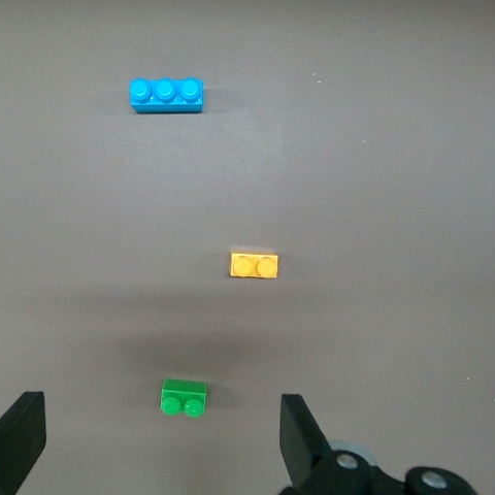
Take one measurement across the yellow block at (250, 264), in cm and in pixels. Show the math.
True size ≈ 6.3 cm
Opposite edges: (230, 264), (277, 265)
Size in the image = √((277 - 230)² + (265 - 264)²) = 47 px
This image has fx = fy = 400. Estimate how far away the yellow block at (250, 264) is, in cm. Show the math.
Distance from the camera = focal length × true size / size in the image = 400 × 6.3 / 47 = 53.6 cm
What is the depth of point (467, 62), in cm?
53.3
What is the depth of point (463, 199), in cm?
55.5
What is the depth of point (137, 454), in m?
0.62
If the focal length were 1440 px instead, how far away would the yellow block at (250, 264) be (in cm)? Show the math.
Distance from the camera = focal length × true size / size in the image = 1440 × 6.3 / 47 = 193.0 cm
